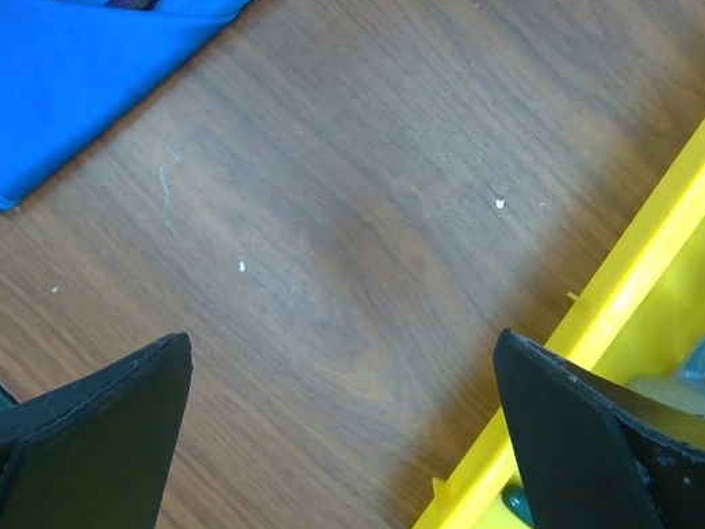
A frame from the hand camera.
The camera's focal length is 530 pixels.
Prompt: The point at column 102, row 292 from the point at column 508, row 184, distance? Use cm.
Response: 23.0 centimeters.

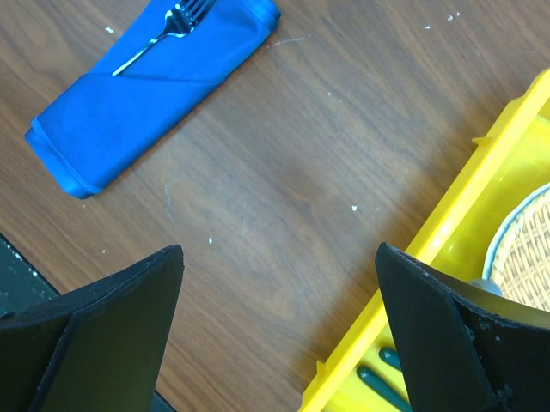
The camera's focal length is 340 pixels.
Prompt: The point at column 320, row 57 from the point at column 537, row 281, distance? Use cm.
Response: 26.3 centimeters.

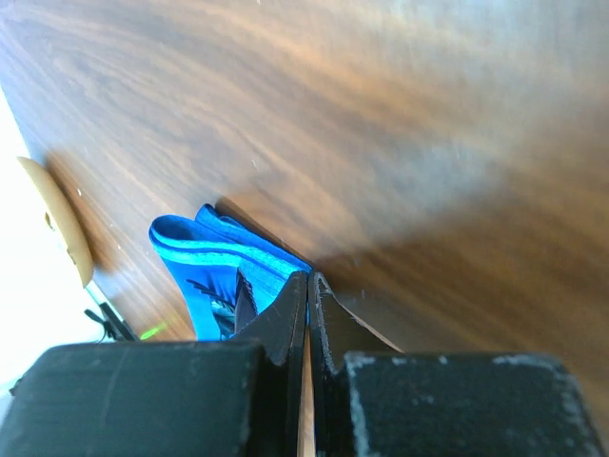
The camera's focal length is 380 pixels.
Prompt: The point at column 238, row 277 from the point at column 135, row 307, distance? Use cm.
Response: 31.6 centimeters.

